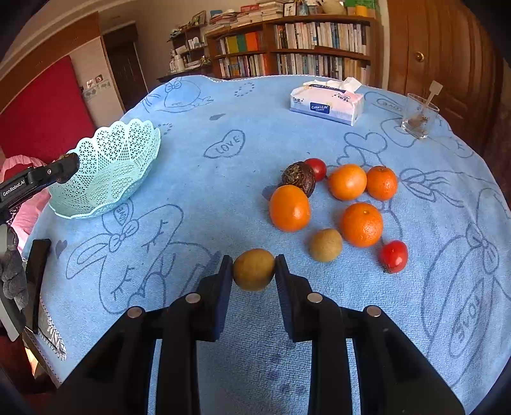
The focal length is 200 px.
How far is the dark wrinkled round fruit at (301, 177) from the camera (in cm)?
19.4
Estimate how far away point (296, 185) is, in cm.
18.6
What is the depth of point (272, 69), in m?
1.282
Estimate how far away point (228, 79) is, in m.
1.677
